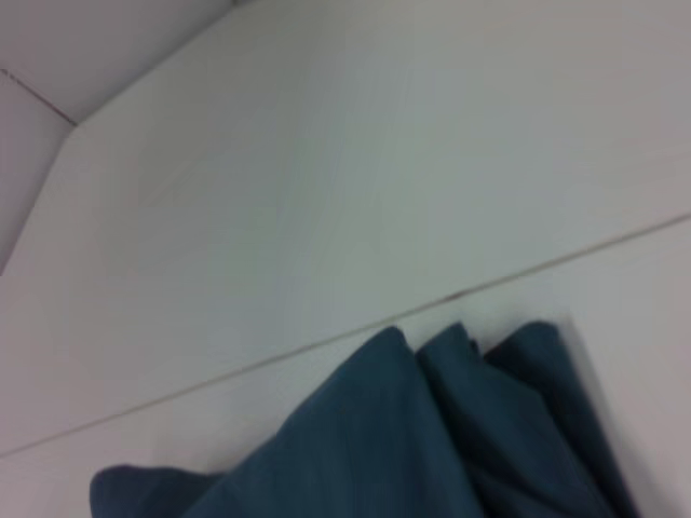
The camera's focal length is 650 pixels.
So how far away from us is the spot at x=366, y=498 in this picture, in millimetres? It's 319 millimetres away.
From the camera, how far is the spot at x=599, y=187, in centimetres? The camera is 34.4 centimetres from the spot at x=599, y=187.
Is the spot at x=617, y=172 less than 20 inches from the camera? Yes.
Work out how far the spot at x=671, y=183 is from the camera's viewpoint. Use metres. 0.319 metres or so.
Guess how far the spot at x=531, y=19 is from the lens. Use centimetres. It's roughly 46.3 centimetres from the lens.
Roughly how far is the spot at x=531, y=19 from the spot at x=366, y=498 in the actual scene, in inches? About 13.4 inches.
